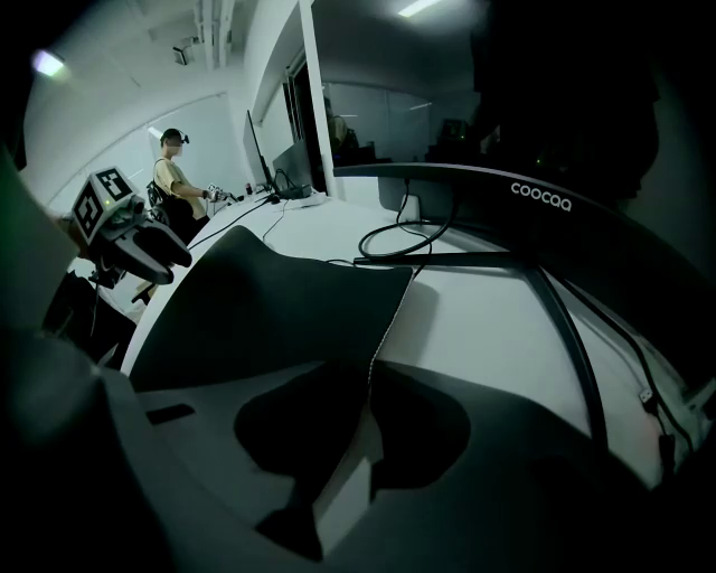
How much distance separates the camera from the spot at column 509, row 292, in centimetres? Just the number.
14.7
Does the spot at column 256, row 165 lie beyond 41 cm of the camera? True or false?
True
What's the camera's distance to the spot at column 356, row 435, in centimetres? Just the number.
9.0
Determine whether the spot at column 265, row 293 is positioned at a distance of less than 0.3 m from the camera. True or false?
True
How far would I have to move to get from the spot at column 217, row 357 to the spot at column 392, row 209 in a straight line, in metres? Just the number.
0.382
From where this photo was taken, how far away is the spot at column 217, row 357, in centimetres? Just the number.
12.6
